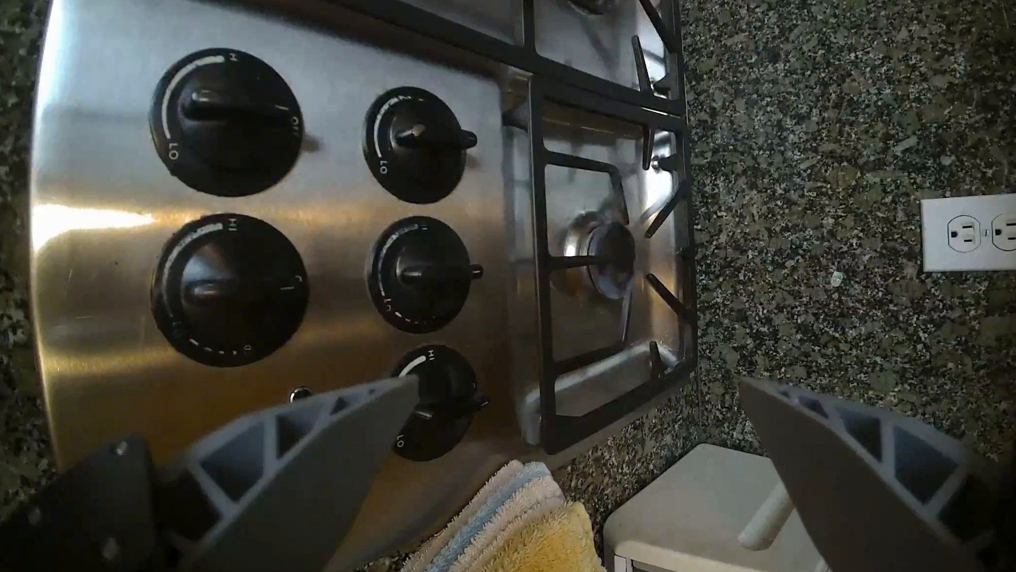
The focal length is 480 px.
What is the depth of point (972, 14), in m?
0.382
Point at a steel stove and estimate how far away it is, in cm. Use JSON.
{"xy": [107, 180], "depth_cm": 16.2}
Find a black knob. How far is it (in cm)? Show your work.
Pixel: (229, 119)
Edges: (151, 103), (301, 143)
Apparent size = √((301 - 151)² + (143 - 103)²) = 155 px
Actual size ≈ 6.8 cm
Depth = focal length · actual size / apparent size = 480 · 6.8 / 155 = 21.1 cm
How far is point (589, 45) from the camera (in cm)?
40.3
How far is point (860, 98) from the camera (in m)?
0.457
